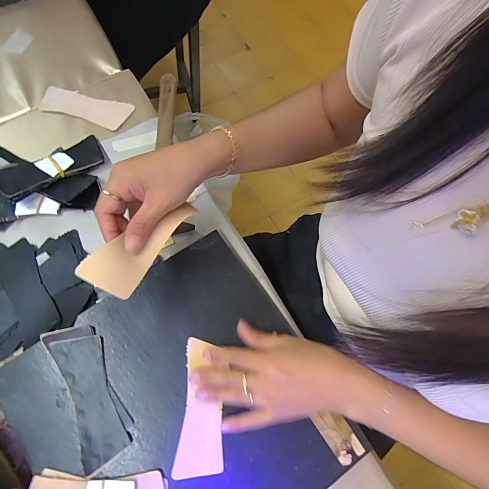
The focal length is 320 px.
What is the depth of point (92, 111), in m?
0.467
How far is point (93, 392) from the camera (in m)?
0.332
